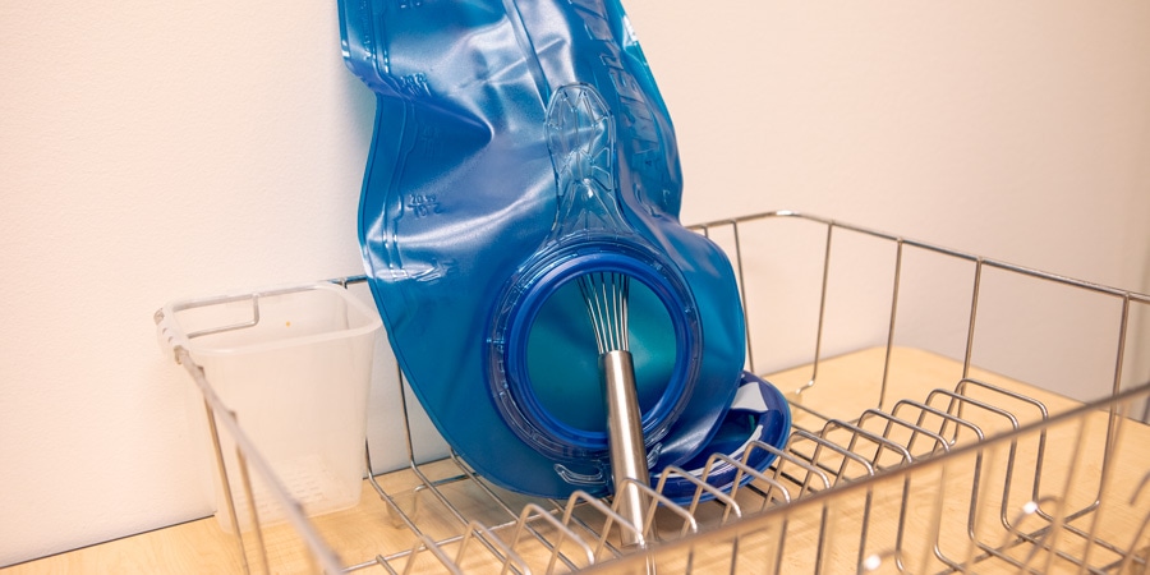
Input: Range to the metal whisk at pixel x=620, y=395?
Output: The distance between the lens and the metal whisk at pixel x=620, y=395 is 58.5 cm.
